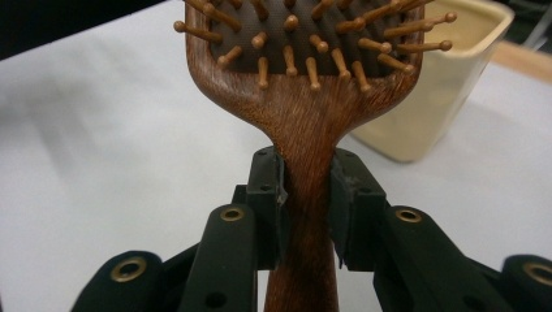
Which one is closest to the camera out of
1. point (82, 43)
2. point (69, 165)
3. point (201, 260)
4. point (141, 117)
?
point (201, 260)

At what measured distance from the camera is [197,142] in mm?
278

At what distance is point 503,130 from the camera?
26.5 centimetres

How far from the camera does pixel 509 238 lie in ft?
0.66

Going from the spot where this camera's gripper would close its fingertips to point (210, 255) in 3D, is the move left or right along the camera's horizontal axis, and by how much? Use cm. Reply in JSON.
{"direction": "left", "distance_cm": 2.2}

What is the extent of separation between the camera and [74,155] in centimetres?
27.7

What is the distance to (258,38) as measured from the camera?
0.08 metres

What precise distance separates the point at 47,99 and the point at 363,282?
39.4 centimetres

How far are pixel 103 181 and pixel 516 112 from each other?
15.80 inches

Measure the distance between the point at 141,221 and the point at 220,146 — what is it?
95mm

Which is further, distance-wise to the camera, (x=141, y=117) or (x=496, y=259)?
(x=141, y=117)

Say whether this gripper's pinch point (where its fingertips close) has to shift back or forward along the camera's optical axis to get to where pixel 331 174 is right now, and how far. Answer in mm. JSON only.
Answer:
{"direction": "back", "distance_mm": 28}

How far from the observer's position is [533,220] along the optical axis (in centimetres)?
20.9

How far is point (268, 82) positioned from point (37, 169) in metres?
0.29

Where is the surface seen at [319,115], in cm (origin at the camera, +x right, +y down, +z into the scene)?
(1.3, -1.2, 8.3)

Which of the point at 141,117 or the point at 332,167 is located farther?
the point at 141,117

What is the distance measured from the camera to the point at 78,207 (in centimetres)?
23.9

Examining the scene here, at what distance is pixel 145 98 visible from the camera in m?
0.33

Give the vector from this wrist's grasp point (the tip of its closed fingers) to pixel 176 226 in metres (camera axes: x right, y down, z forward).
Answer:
(-0.087, 0.050, 0.110)

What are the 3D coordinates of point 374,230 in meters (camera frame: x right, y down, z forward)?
(0.025, 0.019, 0.071)

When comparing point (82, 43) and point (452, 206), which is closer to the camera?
point (452, 206)

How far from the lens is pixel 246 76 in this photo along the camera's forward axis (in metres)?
0.08

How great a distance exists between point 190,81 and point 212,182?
0.15 metres

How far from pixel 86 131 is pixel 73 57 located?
0.17 m

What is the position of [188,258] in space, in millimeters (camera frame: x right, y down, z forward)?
(-21, 24, 66)

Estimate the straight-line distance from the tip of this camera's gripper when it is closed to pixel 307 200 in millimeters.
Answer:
28

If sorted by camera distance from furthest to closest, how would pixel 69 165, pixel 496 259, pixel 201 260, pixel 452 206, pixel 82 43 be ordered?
1. pixel 82 43
2. pixel 69 165
3. pixel 452 206
4. pixel 496 259
5. pixel 201 260
